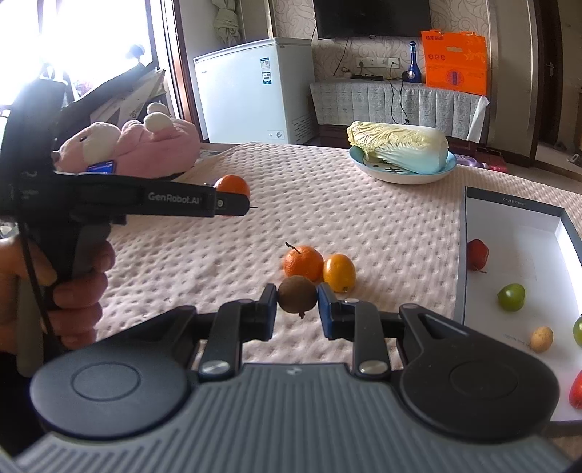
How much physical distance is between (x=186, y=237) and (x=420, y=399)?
0.37 meters

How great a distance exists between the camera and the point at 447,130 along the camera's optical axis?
56.68 inches

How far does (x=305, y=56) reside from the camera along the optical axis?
1.83 metres

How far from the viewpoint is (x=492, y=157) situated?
1.50 meters

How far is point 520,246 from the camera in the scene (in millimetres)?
251

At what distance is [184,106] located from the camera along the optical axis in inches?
85.08

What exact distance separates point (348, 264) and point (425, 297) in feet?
0.27

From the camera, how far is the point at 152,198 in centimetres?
12.6

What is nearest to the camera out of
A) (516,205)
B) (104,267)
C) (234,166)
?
(104,267)

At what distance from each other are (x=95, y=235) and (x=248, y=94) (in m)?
1.93

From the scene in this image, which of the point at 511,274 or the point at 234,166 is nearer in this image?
the point at 511,274

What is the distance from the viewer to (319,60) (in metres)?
2.00

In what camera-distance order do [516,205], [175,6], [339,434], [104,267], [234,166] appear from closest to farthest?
[339,434] < [104,267] < [516,205] < [234,166] < [175,6]

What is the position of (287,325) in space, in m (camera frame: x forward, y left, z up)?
(0.227, 0.007, -0.090)

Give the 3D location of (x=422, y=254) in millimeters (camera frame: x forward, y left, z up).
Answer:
(279, -142, -35)

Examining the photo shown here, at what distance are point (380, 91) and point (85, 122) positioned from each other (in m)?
1.68

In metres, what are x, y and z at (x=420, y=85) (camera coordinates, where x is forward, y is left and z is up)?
(1.441, -0.808, 0.893)

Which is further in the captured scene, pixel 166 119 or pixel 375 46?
pixel 375 46

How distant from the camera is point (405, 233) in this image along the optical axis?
31.6cm

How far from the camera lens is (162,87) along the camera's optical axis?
3.975 feet

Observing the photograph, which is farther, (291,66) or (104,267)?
(291,66)

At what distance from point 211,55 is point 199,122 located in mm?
690

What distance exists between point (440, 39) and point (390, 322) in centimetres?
173.2
